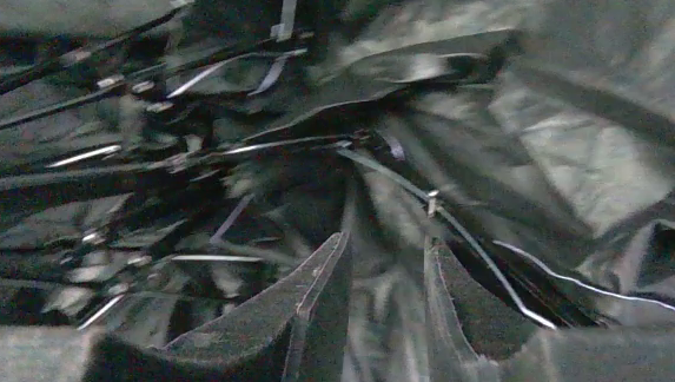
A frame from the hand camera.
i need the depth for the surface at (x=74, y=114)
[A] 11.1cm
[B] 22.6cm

B

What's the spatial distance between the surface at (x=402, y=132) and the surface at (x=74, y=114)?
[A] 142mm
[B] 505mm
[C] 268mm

A

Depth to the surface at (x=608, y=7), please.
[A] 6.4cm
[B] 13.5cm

B

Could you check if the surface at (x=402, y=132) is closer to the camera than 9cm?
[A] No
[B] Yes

A

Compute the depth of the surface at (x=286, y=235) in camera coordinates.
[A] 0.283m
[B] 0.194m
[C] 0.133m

B

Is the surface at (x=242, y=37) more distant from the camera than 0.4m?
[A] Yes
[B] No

B

